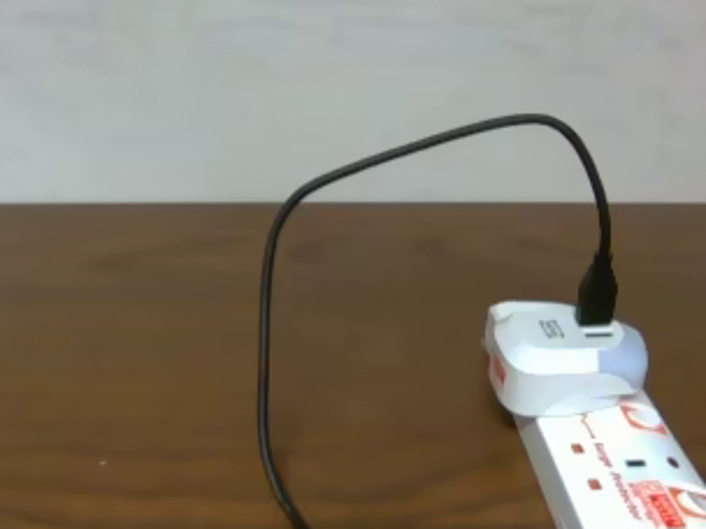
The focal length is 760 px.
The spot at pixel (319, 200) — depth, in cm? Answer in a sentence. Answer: The camera is 61.9 cm from the spot at pixel (319, 200).
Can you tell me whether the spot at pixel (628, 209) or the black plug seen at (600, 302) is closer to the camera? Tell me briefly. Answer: Closer: the black plug seen at (600, 302)
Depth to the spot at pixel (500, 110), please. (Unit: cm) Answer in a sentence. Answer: The depth is 59.5 cm.
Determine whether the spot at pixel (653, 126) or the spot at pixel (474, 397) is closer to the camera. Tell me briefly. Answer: The spot at pixel (474, 397), it seems.
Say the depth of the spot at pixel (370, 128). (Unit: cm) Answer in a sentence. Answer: I'd say 59.4 cm.
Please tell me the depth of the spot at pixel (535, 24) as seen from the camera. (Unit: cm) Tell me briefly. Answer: Roughly 56.8 cm.
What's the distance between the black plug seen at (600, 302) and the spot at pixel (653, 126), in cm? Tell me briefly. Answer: Looks like 32.1 cm.
